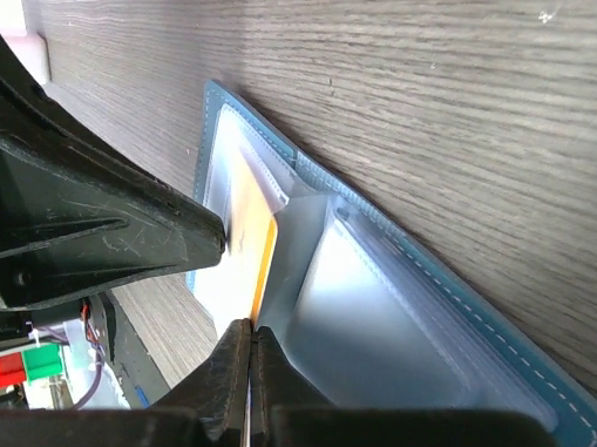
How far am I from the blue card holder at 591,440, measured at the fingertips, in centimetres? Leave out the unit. 9.3
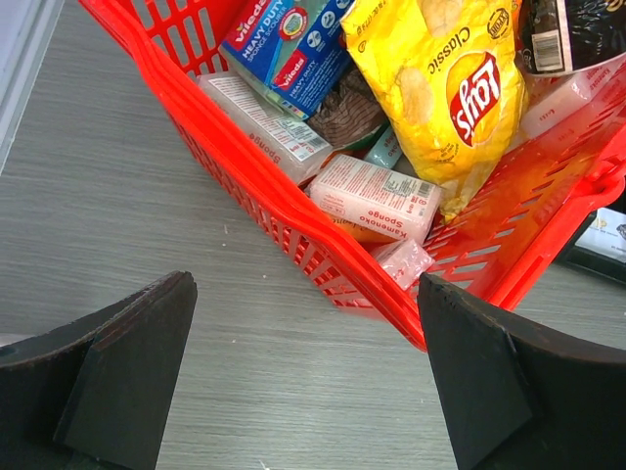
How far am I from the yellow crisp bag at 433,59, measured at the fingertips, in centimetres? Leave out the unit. 25.9
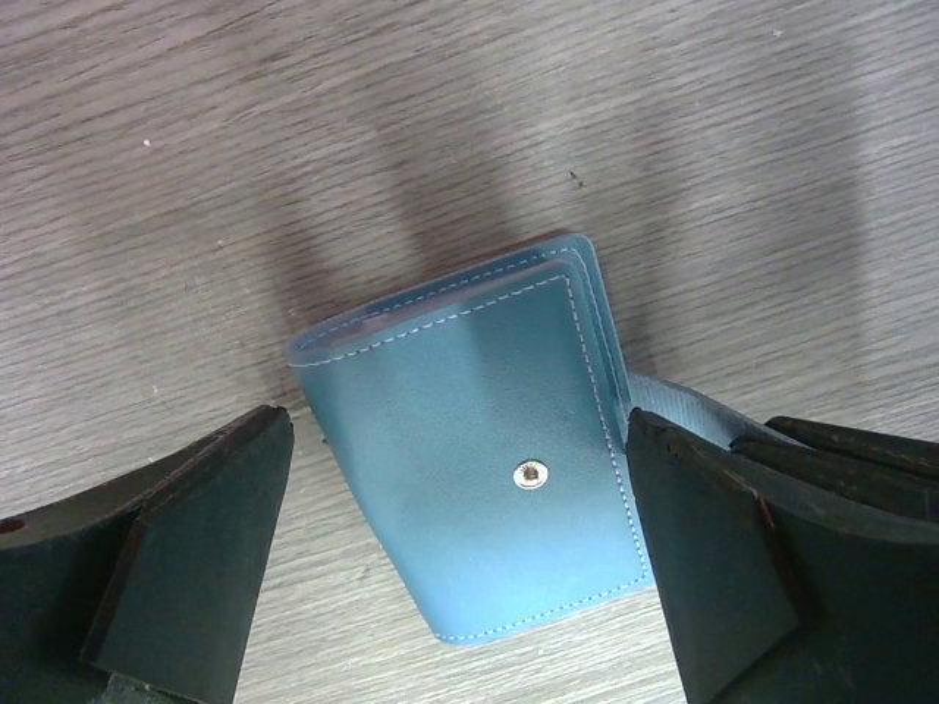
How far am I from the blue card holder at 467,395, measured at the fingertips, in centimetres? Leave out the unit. 1.5
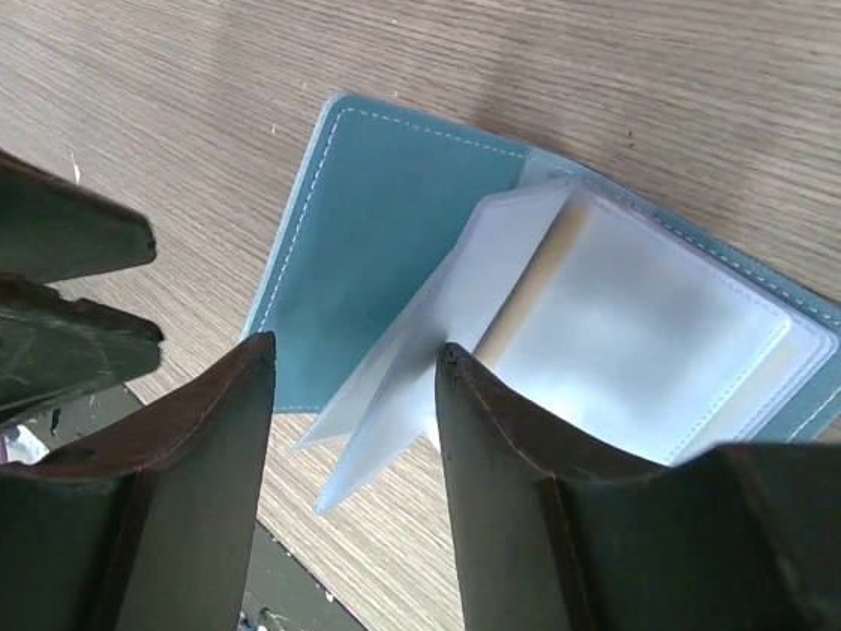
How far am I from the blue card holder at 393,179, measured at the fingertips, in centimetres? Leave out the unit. 4.4
